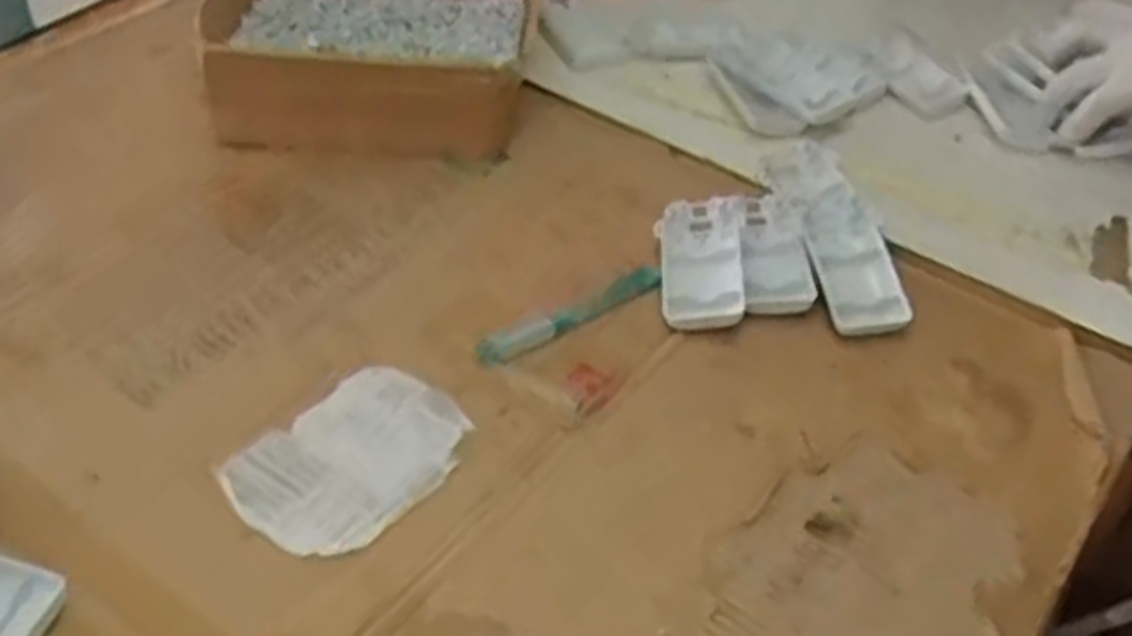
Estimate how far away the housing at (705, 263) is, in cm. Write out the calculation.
Opposite edges: (694, 202), (705, 330)
Real size parallel to the image plane ≈ 7.5 cm
Size in pixels = √((705 − 694)² + (330 − 202)²) = 128 px
Focal length ≈ 1170 px
Distance from the camera = focal length × real size / size in pixels = 1170 × 7.5 / 128 = 68.6 cm
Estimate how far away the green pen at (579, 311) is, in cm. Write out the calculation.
Opposite edges: (478, 357), (660, 273)
Real size parallel to the image plane ≈ 11.1 cm
Size in pixels = √((660 − 478)² + (357 − 273)²) = 200 px
Distance from the camera = focal length × real size / size in pixels = 1170 × 11.1 / 200 = 64.9 cm
